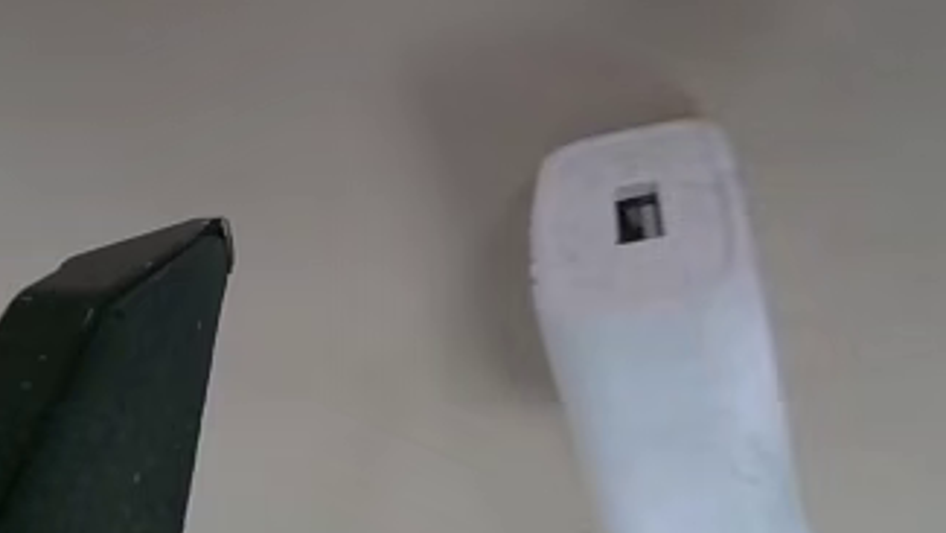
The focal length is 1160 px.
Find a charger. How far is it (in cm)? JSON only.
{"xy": [673, 383], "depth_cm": 11.6}
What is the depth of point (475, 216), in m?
0.140
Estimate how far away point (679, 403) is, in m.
0.117
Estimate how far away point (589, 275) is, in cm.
11.6
